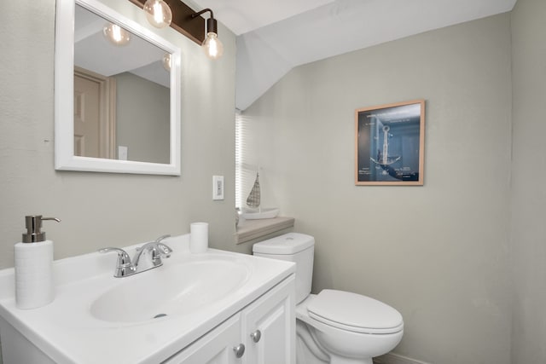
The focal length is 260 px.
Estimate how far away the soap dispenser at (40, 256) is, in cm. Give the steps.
Edge pixels: (38, 215), (31, 308)
Physical size ~ 21.9 cm
Size in pixels = sqrt((38 - 31)**2 + (308 - 215)**2) = 93 px
Depth = focal length * physical size / size in pixels = 260 * 21.9 / 93 = 61.2 cm
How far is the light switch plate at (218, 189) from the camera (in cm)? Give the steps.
Edge pixels: (218, 175), (218, 200)
Physical size ~ 12.7 cm
Size in pixels = 200 - 175 = 25 px
Depth = focal length * physical size / size in pixels = 260 * 12.7 / 25 = 132.1 cm
